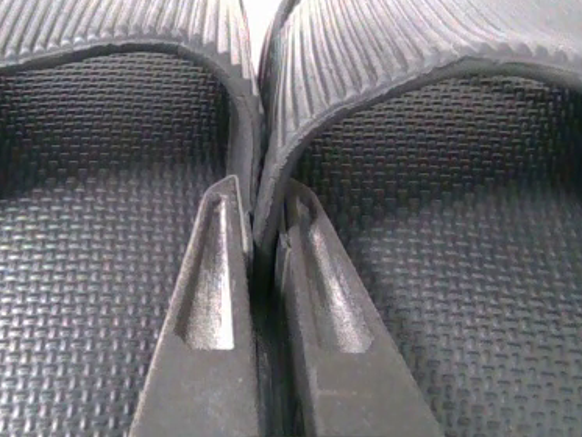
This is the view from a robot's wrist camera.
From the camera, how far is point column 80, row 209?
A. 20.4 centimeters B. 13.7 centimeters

B

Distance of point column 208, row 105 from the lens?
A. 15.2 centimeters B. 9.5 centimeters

A

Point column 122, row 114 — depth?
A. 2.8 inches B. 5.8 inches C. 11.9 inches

B

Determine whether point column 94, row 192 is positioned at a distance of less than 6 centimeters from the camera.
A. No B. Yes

A

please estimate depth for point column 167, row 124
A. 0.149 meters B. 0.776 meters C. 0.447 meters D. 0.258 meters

A

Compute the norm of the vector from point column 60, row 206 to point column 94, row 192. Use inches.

0.4 inches

